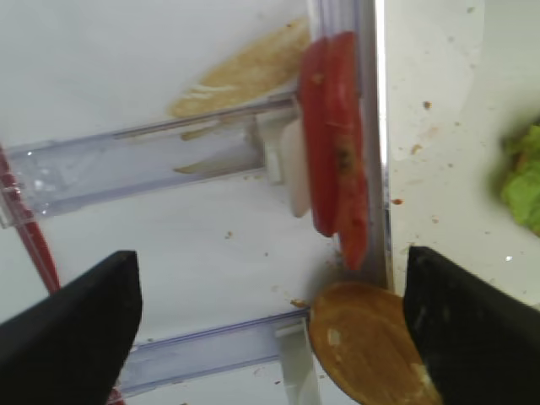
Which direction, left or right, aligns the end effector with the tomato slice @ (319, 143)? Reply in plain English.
The side of the gripper that the tomato slice @ (319, 143) is on is the right.
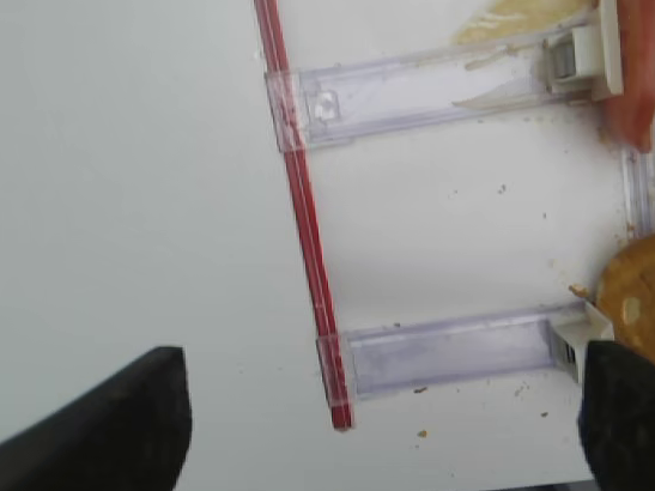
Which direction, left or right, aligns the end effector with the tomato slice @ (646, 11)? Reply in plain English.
The side of the gripper that the tomato slice @ (646, 11) is on is the right.
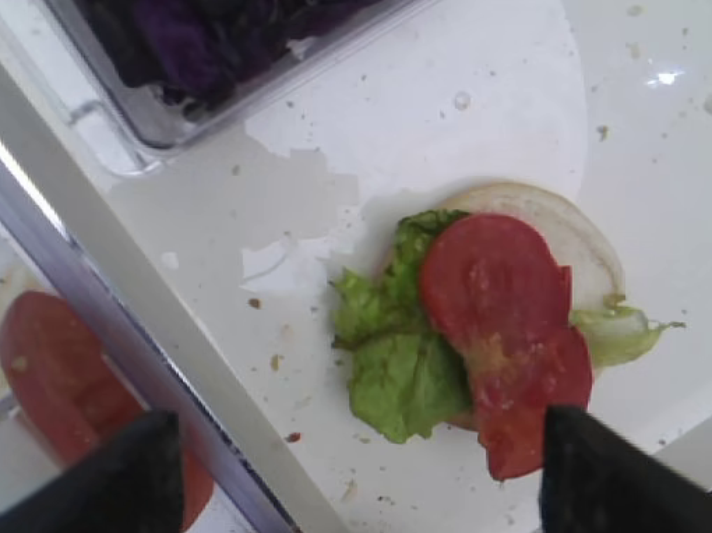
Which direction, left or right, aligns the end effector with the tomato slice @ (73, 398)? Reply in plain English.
The side of the gripper that the tomato slice @ (73, 398) is on is the left.
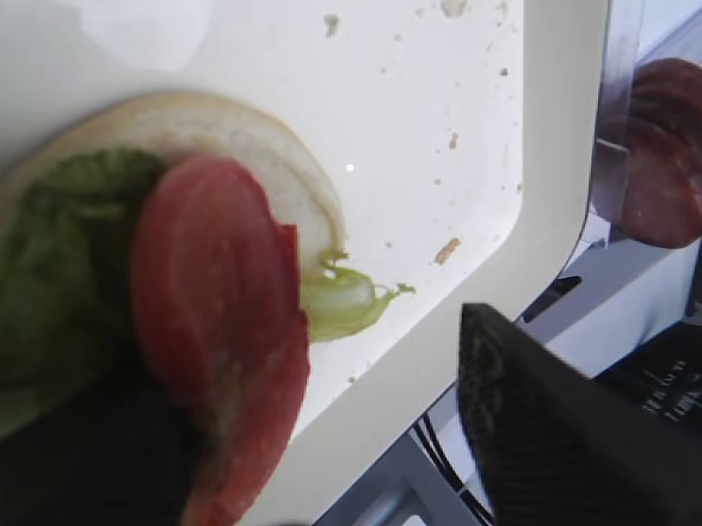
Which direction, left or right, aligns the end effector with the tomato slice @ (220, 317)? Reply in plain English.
The side of the gripper that the tomato slice @ (220, 317) is on is the left.
